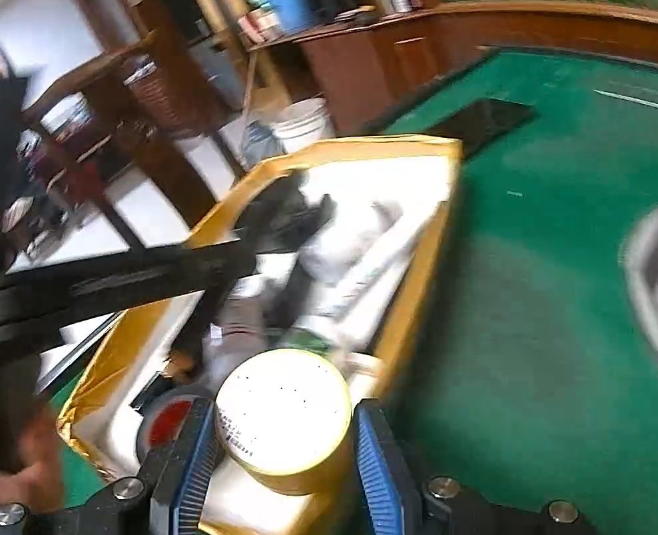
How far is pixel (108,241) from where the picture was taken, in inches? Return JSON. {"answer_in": 103.4}
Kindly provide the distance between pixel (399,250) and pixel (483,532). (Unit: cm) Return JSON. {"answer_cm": 21.5}
